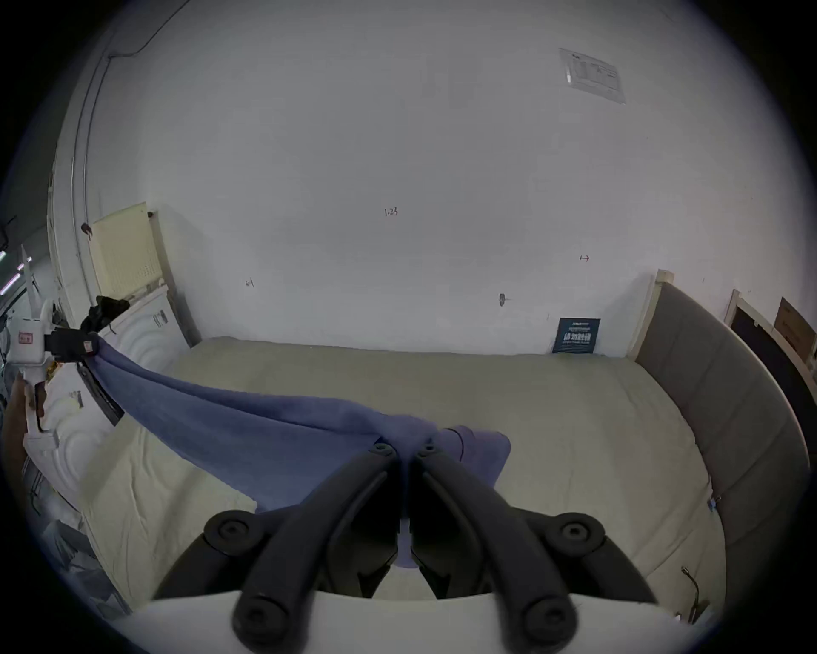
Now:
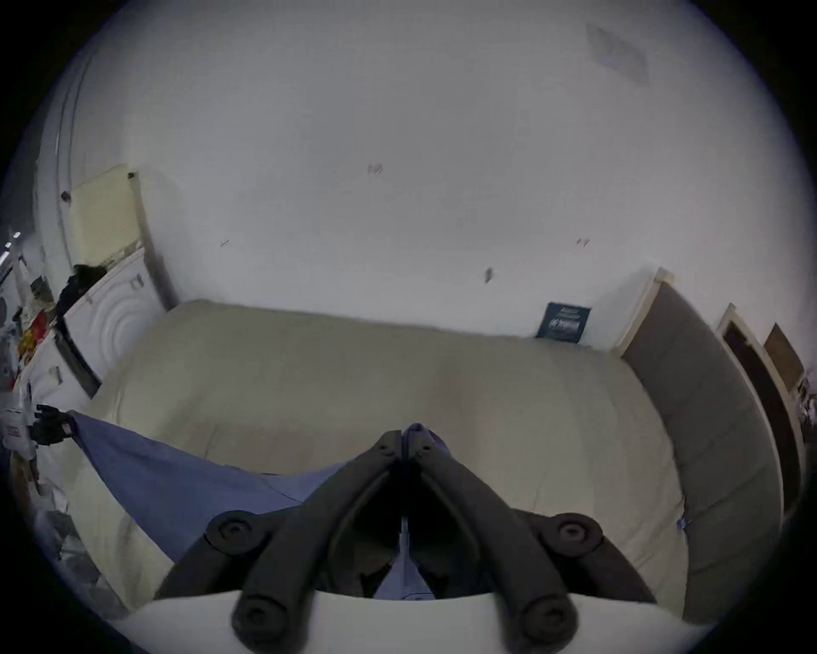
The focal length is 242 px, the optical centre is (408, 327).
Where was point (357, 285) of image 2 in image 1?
[380, 317]
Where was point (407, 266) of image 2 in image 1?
[425, 296]
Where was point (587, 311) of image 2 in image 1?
[597, 321]
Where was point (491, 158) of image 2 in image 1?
[493, 190]
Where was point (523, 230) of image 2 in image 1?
[528, 253]
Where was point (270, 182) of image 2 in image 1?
[293, 224]
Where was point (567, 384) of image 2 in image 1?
[584, 391]
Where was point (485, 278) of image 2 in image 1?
[499, 303]
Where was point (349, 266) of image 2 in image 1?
[371, 299]
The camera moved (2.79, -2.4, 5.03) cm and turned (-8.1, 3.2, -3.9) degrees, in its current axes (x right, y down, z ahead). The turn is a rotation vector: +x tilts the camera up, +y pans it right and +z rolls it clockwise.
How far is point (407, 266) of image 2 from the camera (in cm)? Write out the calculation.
Same point in image 1: (425, 296)
Lens distortion: small
With the camera's turn undone = (425, 296) rotated by (8.1, -3.2, 3.9) degrees = (415, 261)
Shift in x = 415 - 407 = 8 px, too small to triangulate
Estimated depth ~ 70.0 cm
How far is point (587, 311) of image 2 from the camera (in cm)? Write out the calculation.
Same point in image 1: (597, 321)
Lens distortion: too large to triangulate
Estimated depth ~ 67.6 cm
